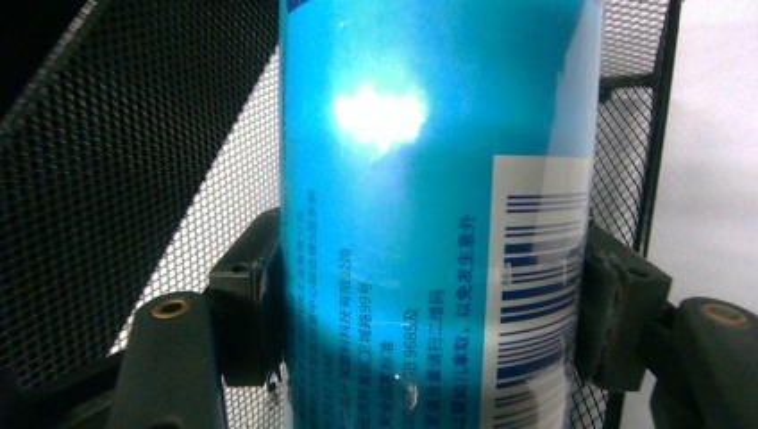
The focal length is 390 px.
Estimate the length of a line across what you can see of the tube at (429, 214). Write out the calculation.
Actual size ≈ 5.4 cm
Edges: (281, 214), (587, 214)
Apparent size = 587 - 281 = 306 px
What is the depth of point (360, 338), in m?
0.062
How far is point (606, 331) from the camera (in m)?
0.071
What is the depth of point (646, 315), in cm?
6.8
